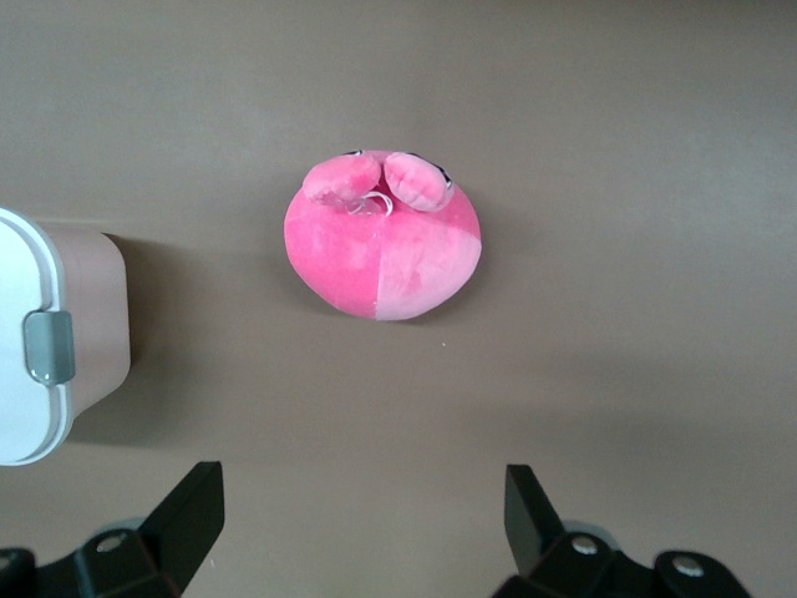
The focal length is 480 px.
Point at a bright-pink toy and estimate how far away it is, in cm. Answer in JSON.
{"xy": [382, 237], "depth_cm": 39.4}
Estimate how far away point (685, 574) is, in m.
0.094
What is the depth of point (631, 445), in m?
0.558
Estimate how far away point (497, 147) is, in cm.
51.5
